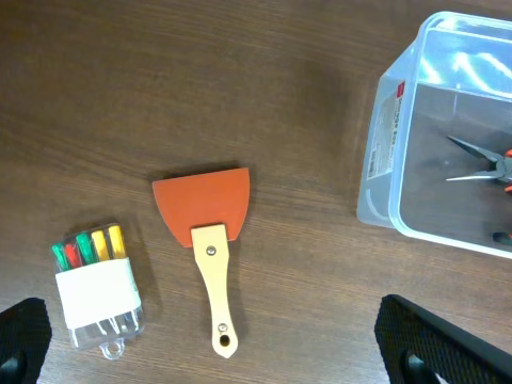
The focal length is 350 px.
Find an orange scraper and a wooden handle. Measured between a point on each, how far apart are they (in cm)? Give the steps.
Orange scraper: pixel (204, 198), depth ≈ 35.1 cm
Wooden handle: pixel (210, 243), depth ≈ 34.4 cm
Difference across the image ≈ 4.5 cm
Depth difference = 35.1 − 34.4 = 0.7 cm
Distance = √(difference across the image² + depth difference²) = √(4.5² + 0.7²) = 4.6 cm
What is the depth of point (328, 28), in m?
0.382
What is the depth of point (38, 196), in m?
0.367
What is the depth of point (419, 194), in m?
0.364
